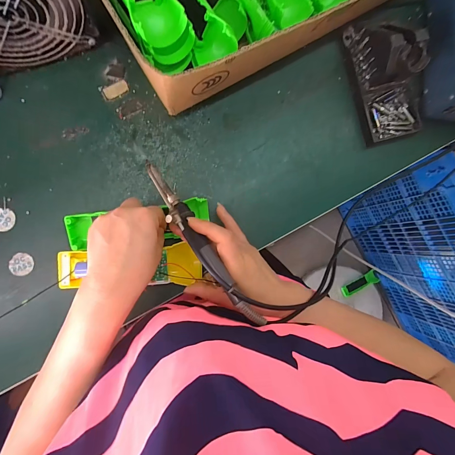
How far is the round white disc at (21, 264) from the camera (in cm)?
33.1
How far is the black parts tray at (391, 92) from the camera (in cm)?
35.1
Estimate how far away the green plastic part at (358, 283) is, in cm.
109.4
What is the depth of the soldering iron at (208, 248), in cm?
27.4
